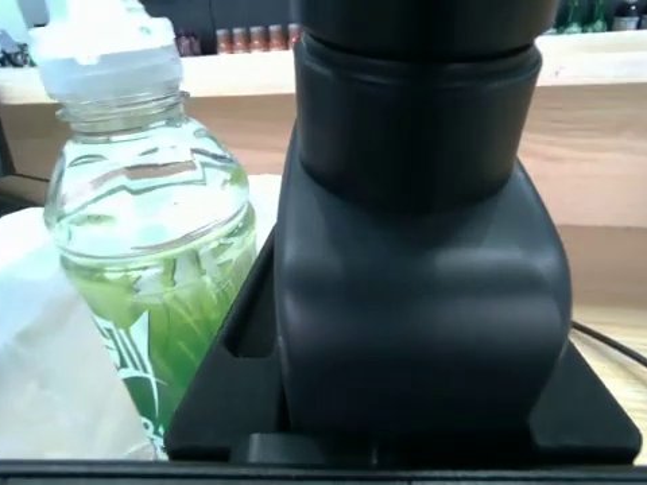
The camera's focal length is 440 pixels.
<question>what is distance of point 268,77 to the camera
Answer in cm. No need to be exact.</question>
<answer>About 33 cm</answer>
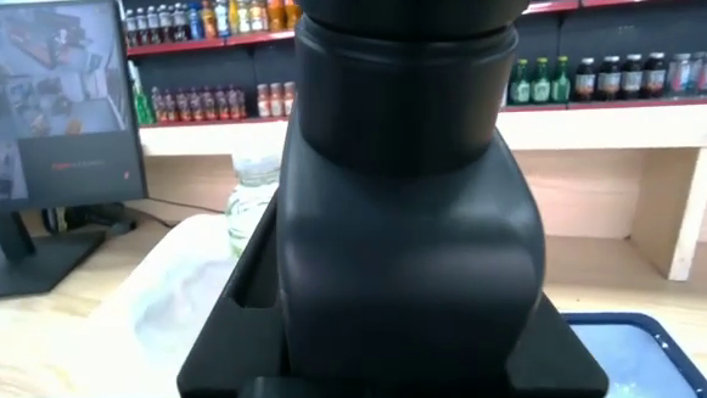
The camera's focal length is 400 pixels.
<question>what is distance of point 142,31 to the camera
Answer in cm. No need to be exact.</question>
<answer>About 200 cm</answer>
